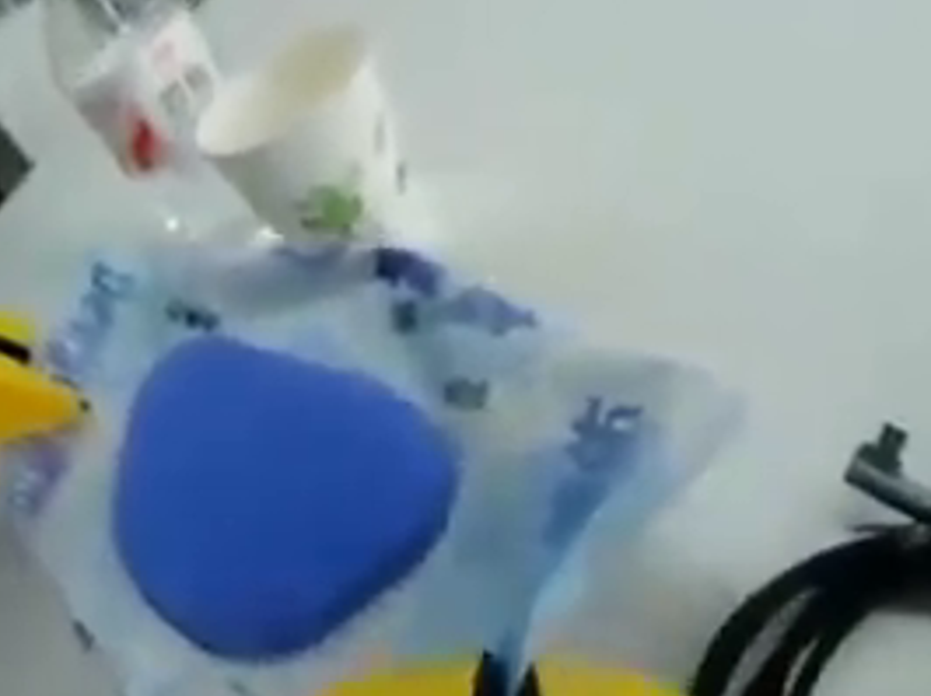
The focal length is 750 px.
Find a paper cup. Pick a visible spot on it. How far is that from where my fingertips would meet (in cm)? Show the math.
Where the fingertips would meet: pixel (560, 634), depth ≈ 12.8 cm
Paper cup: pixel (299, 134), depth ≈ 21.8 cm
Forward = object depth − fingertip depth = 21.8 − 12.8 = 9.0 cm
Right of the fingertips ≈ -7.3 cm
Down from the fingertips ≈ -11.6 cm
Total distance = √(forward² + right² + down²) = √(9.0² + (-7.3)² + (-11.6)²) = 16.4 cm
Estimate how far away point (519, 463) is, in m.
0.14
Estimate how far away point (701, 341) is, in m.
0.21
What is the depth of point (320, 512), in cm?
14.8
